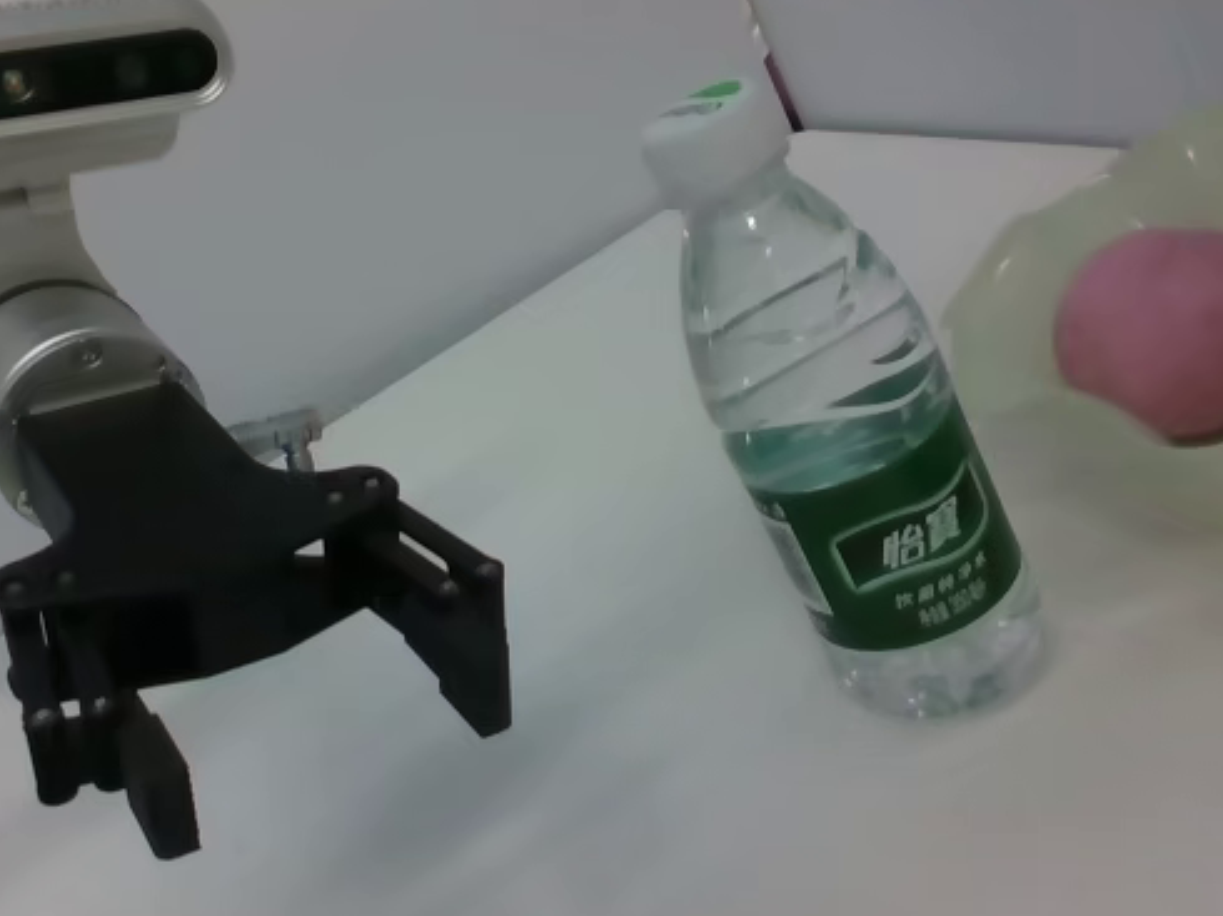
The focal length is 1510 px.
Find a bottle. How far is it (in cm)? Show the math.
Position in the image: (852, 453)
Edges: (692, 93), (973, 711)
Apparent span = √((973 - 692)² + (711 - 93)²) = 679 px
Actual span ≈ 18.2 cm
Depth = focal length × actual span / apparent span = 1510 × 18.2 / 679 = 40.5 cm
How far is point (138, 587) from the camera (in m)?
0.305
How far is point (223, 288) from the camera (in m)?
0.857
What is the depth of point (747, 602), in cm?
50.7
